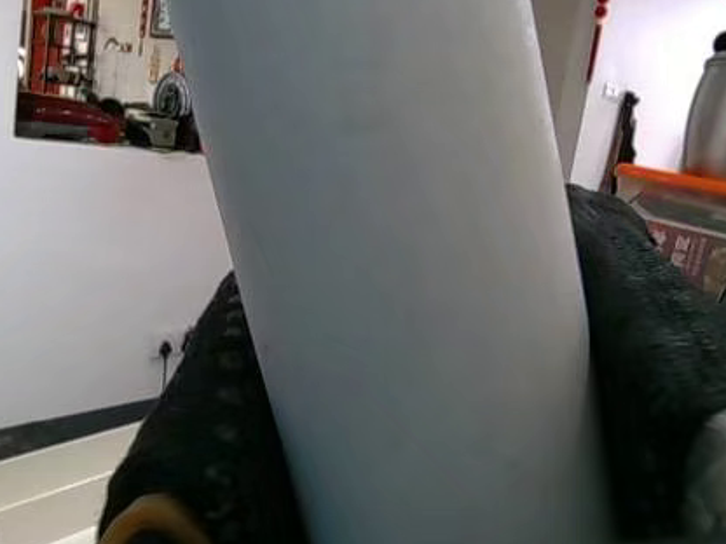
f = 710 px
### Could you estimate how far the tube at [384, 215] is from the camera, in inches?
About 2.3 inches from the camera.

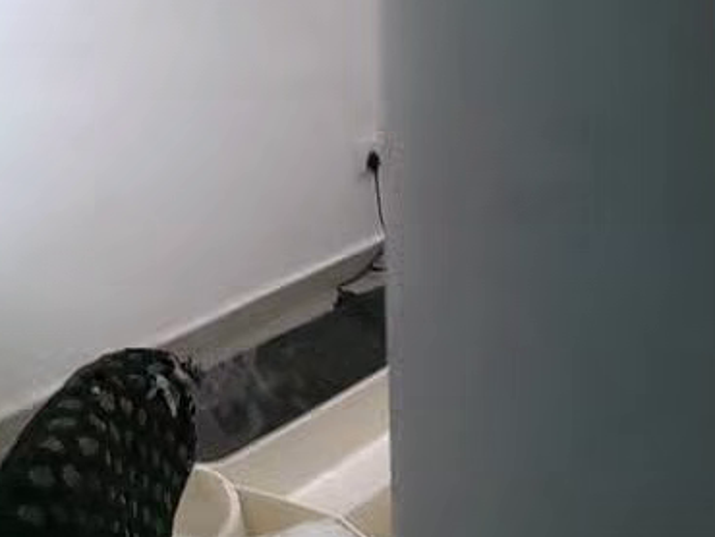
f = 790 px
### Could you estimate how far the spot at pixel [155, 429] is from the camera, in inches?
About 3.4 inches from the camera.

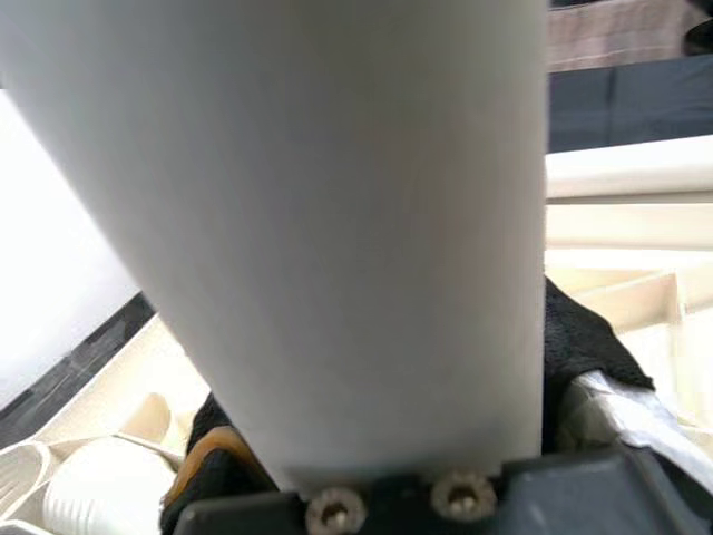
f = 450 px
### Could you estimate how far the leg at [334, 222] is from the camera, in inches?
About 1.8 inches from the camera.

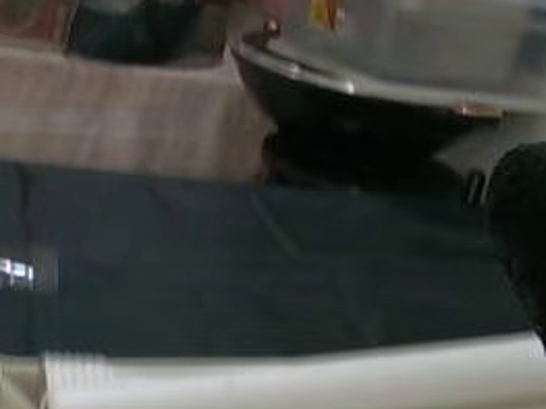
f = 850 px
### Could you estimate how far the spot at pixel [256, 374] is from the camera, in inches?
About 17.7 inches from the camera.

